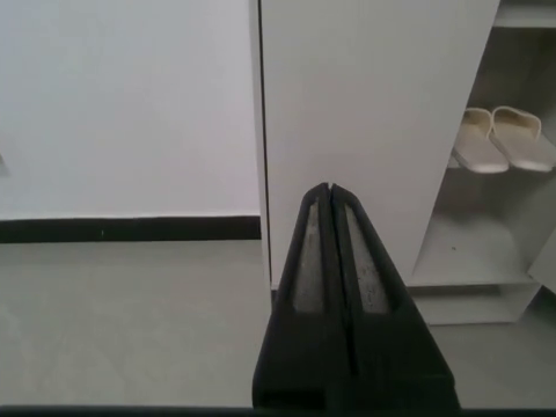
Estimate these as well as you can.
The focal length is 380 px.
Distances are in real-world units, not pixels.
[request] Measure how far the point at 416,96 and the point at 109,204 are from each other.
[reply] I get 29.4 in.
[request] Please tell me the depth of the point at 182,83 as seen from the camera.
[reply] 29.1 in or so.
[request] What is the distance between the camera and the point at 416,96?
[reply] I'd estimate 17.9 in.
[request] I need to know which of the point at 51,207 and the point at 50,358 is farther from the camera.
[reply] The point at 51,207 sits farther back.
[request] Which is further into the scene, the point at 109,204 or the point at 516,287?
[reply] The point at 109,204 is more distant.
